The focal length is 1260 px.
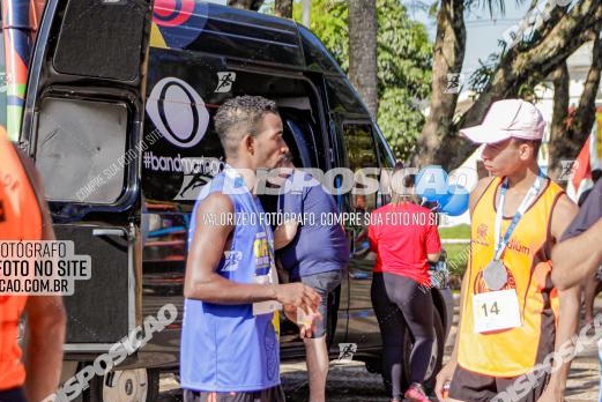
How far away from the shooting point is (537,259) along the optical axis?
207 inches

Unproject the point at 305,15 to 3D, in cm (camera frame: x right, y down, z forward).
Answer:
(8, -308, 2098)

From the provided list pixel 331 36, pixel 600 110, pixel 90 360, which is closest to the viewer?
pixel 90 360

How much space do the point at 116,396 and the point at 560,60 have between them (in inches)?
451

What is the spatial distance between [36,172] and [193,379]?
1773 mm

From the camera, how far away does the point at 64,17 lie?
761 centimetres

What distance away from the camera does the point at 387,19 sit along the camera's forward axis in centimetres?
4484

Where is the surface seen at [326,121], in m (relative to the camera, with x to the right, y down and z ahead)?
(0.21, -0.65, 10.31)

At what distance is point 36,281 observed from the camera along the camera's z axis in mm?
3144

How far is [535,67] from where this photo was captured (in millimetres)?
17985

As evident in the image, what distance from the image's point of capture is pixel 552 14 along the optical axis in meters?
18.2

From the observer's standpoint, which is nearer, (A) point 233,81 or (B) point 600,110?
(A) point 233,81

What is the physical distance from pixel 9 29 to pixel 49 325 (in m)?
4.57

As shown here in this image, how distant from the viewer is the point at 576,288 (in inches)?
188

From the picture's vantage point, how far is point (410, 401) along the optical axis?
1136cm

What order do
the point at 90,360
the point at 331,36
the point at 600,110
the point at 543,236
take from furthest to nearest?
the point at 331,36 > the point at 600,110 > the point at 90,360 > the point at 543,236

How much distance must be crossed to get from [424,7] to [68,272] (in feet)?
61.3

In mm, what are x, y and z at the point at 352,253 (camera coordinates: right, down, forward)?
(435, 439, 10554)

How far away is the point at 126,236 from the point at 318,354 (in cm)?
225

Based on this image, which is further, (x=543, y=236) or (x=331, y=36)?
(x=331, y=36)

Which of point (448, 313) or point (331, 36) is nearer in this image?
point (448, 313)

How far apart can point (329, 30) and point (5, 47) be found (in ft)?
106

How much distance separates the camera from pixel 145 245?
8199 mm
